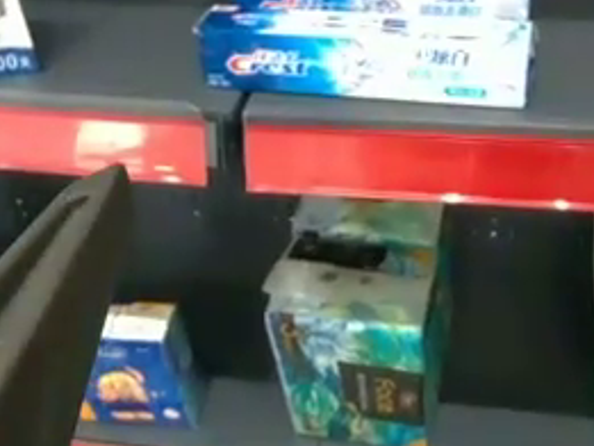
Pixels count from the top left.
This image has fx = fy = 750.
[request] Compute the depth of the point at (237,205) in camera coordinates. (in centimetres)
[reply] Around 81 centimetres.
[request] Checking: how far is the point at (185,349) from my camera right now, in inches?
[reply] Looks like 28 inches.
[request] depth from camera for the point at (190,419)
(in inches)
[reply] Its depth is about 29 inches.
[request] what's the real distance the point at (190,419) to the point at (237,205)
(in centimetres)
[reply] Roughly 22 centimetres in a straight line.
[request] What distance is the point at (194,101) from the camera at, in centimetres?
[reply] 45 centimetres or so.
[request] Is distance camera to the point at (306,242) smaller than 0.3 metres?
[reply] no
